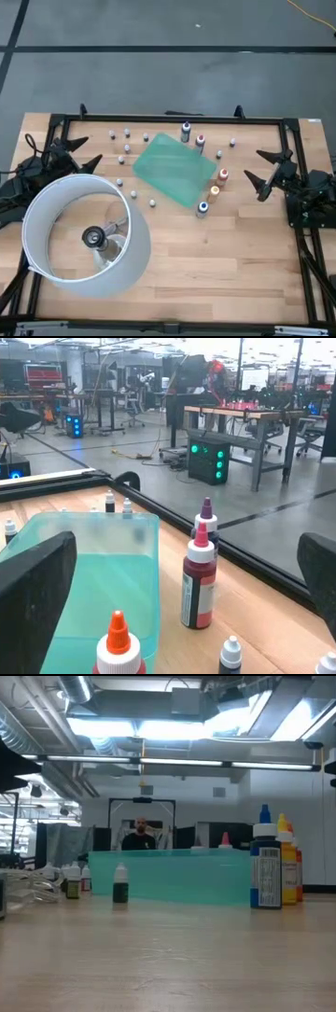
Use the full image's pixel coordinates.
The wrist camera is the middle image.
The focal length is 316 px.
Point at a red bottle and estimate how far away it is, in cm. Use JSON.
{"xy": [199, 579], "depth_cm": 31.8}
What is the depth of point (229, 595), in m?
0.419
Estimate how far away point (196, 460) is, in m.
3.584
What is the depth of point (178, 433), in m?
4.690
